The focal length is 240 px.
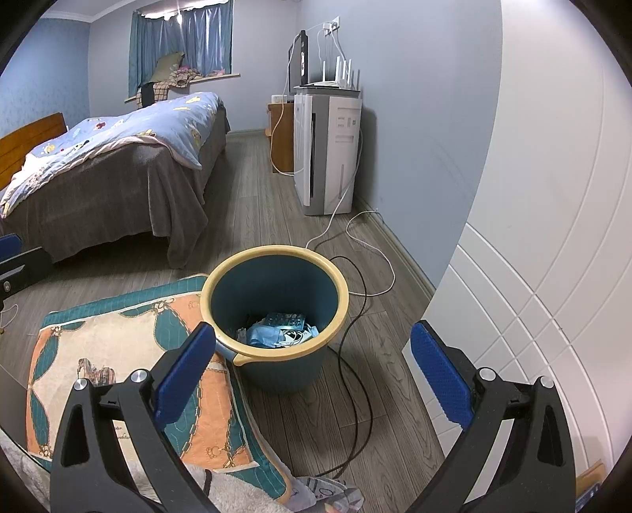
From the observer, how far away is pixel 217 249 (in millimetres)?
929

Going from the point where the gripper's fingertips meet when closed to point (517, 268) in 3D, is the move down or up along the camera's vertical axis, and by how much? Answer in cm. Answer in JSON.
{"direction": "up", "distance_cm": 2.3}

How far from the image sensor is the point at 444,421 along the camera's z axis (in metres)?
0.388

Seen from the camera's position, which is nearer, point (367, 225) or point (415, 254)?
point (415, 254)

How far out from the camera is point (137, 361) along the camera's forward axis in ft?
1.009

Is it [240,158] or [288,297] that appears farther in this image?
[240,158]

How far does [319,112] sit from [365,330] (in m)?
0.822

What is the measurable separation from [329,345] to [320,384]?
0.117 meters

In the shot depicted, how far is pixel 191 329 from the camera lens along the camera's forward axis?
0.367 metres

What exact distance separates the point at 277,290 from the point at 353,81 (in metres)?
1.082

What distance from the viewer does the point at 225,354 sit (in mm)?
320

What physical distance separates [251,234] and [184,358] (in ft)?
3.193

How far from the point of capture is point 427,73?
50.1 cm

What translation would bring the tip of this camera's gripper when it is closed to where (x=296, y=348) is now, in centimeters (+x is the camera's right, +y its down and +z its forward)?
(-2.5, 9.1, 19.8)

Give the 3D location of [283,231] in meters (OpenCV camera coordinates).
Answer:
(-0.124, -0.114, 1.038)

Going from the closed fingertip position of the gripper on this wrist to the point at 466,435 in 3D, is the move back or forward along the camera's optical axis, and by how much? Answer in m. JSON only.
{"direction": "back", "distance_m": 0.088}

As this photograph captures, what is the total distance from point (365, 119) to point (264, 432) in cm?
120.1

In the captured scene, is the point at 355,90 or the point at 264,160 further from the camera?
the point at 264,160

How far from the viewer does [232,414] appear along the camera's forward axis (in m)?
0.274

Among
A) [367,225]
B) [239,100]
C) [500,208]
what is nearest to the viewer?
[500,208]

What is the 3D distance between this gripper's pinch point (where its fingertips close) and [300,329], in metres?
0.431

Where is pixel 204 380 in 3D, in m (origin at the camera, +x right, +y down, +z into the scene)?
(-0.157, 0.178, 0.298)

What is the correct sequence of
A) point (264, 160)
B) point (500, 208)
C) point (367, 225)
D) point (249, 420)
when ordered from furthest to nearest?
1. point (264, 160)
2. point (367, 225)
3. point (249, 420)
4. point (500, 208)

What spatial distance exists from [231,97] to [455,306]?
3.239 meters

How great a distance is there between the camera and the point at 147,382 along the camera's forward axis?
0.060m

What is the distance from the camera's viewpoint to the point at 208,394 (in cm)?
28.1

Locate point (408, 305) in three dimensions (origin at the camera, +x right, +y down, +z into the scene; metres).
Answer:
(0.308, 0.152, 0.731)
